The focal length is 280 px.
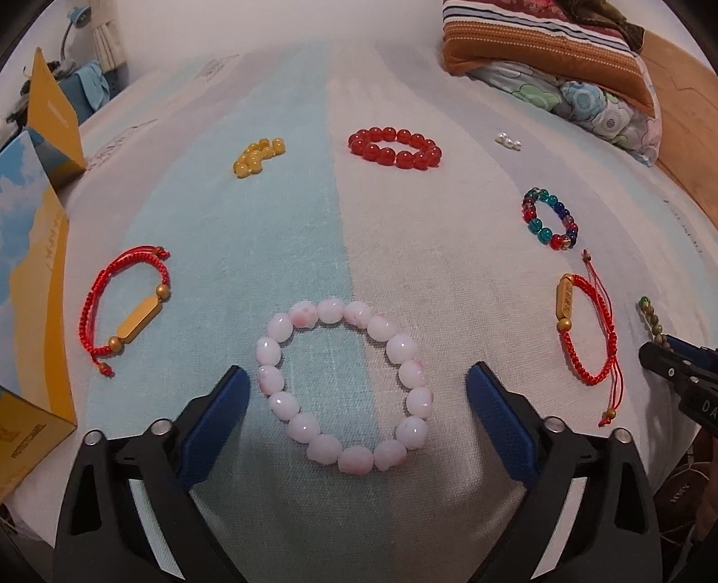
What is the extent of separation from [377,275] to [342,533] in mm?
113

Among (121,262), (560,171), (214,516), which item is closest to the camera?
(214,516)

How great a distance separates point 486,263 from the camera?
0.473 ft

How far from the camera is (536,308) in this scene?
128 mm

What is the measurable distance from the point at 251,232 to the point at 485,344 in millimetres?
134

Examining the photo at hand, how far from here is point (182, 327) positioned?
0.370ft

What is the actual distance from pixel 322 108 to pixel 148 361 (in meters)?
0.33

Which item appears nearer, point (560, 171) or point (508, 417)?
point (508, 417)

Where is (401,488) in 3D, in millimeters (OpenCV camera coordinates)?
(15, 70, 82)

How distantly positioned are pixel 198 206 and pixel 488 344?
19.0 centimetres

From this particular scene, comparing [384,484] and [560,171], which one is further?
[560,171]

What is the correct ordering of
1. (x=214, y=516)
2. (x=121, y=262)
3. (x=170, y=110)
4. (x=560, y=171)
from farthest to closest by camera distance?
(x=170, y=110) → (x=560, y=171) → (x=121, y=262) → (x=214, y=516)

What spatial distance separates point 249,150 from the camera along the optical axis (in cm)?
19.9

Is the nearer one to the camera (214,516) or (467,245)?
(214,516)

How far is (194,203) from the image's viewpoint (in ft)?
0.54

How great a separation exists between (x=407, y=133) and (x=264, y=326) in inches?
8.25

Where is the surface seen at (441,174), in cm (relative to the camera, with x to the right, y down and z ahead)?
(6.3, -8.9, 19.5)

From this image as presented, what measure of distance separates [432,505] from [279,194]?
18.5 cm

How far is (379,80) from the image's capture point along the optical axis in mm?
438

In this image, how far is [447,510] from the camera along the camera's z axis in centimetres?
7.6

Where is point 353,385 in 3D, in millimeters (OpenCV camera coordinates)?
(-2, 36, 105)

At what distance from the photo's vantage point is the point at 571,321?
0.12m

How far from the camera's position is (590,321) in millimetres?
125
